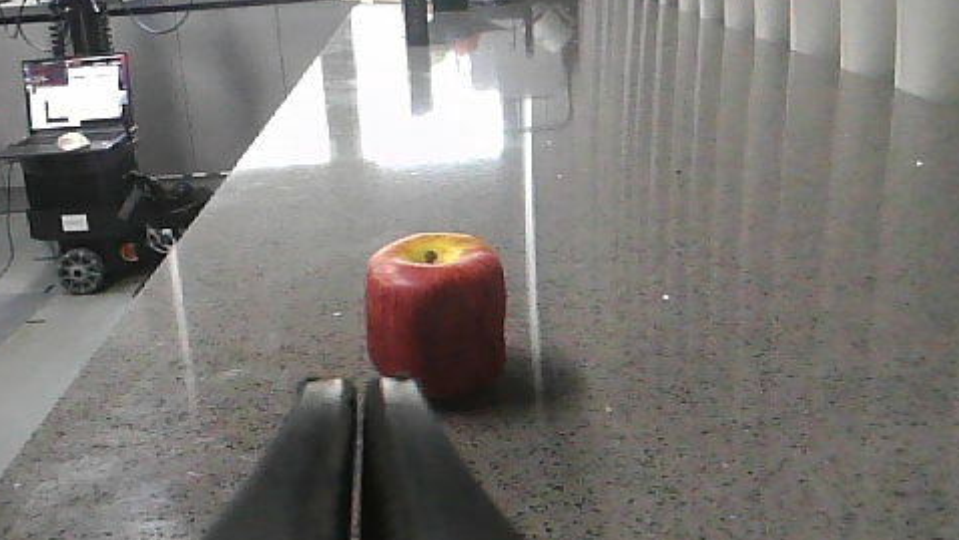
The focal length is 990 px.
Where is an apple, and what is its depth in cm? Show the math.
Location: (438, 312)
Edges: (436, 233), (436, 400)
Size in pixels = 400 - 233 = 167 px
Physical size ~ 7.4 cm
Distance from the camera = focal length * physical size / size in pixels = 990 * 7.4 / 167 = 43.9 cm
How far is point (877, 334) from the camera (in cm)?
46.1
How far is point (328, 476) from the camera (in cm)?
9.7
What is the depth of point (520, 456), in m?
0.383
